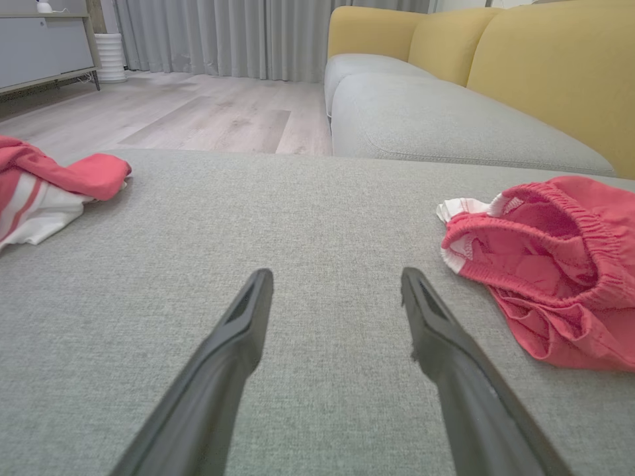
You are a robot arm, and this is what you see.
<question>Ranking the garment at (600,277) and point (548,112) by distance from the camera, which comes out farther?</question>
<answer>Point (548,112).</answer>
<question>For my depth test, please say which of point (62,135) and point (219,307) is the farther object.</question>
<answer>Point (62,135).</answer>
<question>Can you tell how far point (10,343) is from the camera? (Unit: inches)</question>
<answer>6.7in.</answer>
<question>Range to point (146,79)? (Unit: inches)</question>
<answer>121.7in.</answer>
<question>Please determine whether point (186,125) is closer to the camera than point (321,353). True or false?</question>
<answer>False.</answer>
